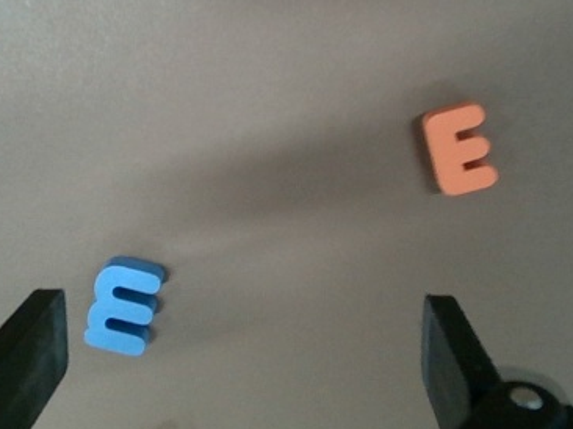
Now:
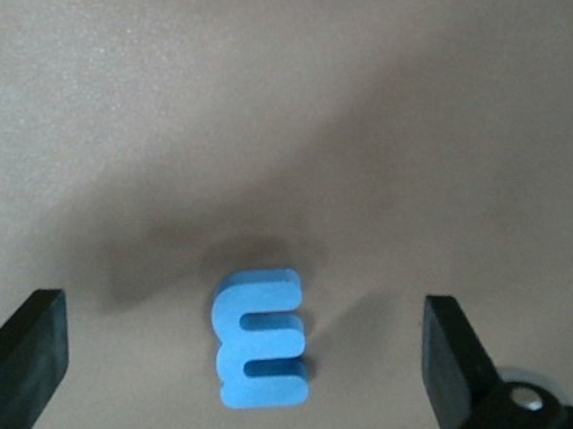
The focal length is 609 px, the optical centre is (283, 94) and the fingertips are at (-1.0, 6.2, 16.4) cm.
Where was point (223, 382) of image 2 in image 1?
[88, 326]
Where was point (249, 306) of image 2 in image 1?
[123, 282]
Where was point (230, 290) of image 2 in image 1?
[113, 268]
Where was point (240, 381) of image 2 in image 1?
[100, 329]
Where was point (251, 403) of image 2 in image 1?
[103, 345]
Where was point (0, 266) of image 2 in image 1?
out of view
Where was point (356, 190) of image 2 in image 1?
[219, 228]
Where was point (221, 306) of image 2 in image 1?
[104, 276]
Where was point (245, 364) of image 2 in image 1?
[107, 319]
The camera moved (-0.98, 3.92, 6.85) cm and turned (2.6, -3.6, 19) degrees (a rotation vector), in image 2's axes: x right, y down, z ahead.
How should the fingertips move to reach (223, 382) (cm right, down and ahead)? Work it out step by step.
Match in image 1: (88, 326)
Lens distortion: small
Corrected for the turn = (88, 326) rotated by (-2.6, 3.6, -19) degrees = (216, 400)
Shift in y = 400 - 382 = 18 px
Pixels from centre = 400 - 94 = 306 px
Depth = (focal length * move down - pixels from centre * move ahead) / shift = (609 * 3.92 - 306 * 6.85) / 18 = (2387.28 - 2096.1) / 18 = 291.18 / 18 = 16.2 cm
Right of the camera = (x - centre x) * depth / focal length = (223 - 283) * 16.2 / 609 = -1.6 cm
Down from the camera = (y - centre y) * depth / focal length = (382 - 94) * 16.2 / 609 = 7.7 cm
From the fingertips = (right, down, depth) - fingertips = (-1.6, 7.7, 16.2) - (-1.0, 6.2, 16.4) = (-0.6, 1.5, -0.2) cm
If I closed now, would that point be between the fingertips? maybe
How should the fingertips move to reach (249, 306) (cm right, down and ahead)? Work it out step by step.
Match in image 1: (123, 282)
Lens distortion: small
Corrected for the turn = (123, 282) rotated by (-2.6, 3.6, -19) degrees = (235, 346)
Shift in y = 346 - 306 = 40 px
Pixels from centre = 346 - 94 = 252 px
Depth = (focal length * move down - pixels from centre * move ahead) / shift = (609 * 3.92 - 252 * 6.85) / 40 = (2387.28 - 1726.2) / 40 = 661.08 / 40 = 16.5 cm
Right of the camera = (x - centre x) * depth / focal length = (249 - 283) * 16.5 / 609 = -0.9 cm
Down from the camera = (y - centre y) * depth / focal length = (306 - 94) * 16.5 / 609 = 5.7 cm
From the fingertips = (right, down, depth) - fingertips = (-0.9, 5.7, 16.5) - (-1.0, 6.2, 16.4) = (0.1, -0.5, 0.1) cm
If I closed now, would that point be between the fingertips? yes
